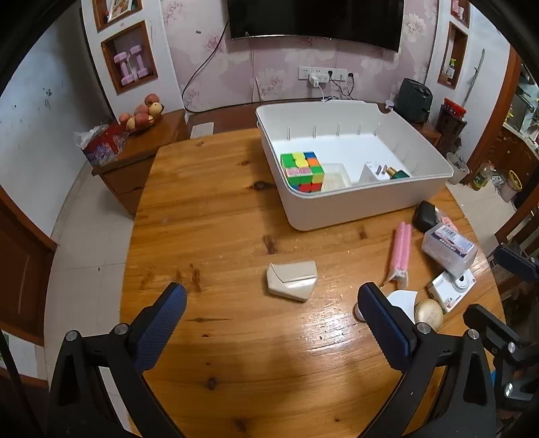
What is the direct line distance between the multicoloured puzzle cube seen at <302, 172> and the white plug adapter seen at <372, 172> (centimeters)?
The distance is about 10.9 centimeters.

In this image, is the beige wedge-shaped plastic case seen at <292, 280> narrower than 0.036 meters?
no

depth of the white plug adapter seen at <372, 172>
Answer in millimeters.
The camera is 276 millimeters from the white plug adapter seen at <372, 172>.

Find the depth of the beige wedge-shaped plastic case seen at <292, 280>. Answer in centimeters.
The camera is 22.5 centimeters from the beige wedge-shaped plastic case seen at <292, 280>.

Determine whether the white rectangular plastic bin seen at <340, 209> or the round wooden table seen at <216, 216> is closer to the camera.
the white rectangular plastic bin

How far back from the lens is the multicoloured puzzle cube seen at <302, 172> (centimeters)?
Somewhere near 27.4 centimeters.

